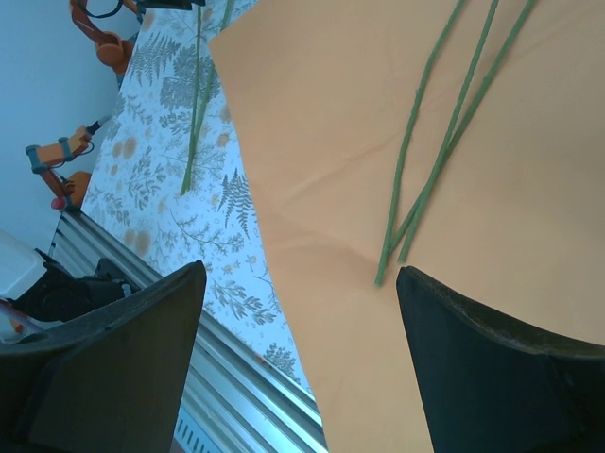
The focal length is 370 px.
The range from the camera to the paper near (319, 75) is 41.6 centimeters.
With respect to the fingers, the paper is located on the right.
